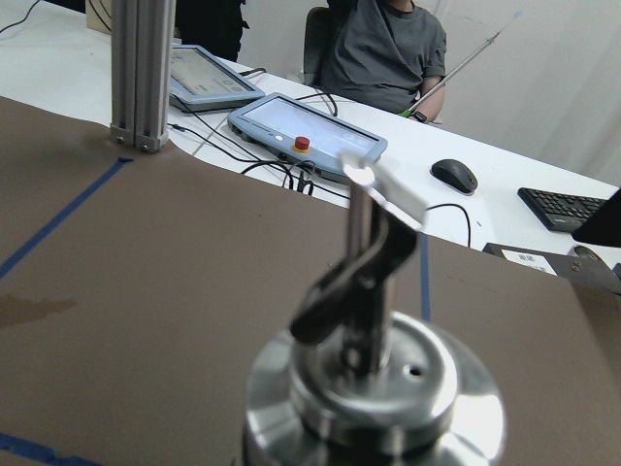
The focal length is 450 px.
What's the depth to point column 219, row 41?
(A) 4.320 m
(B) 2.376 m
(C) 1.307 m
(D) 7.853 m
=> C
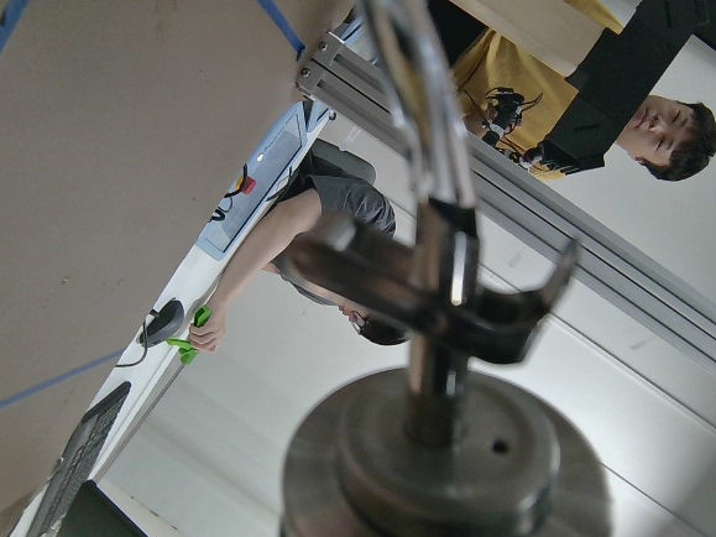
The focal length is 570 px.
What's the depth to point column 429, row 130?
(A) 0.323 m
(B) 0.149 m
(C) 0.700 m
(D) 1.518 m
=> B
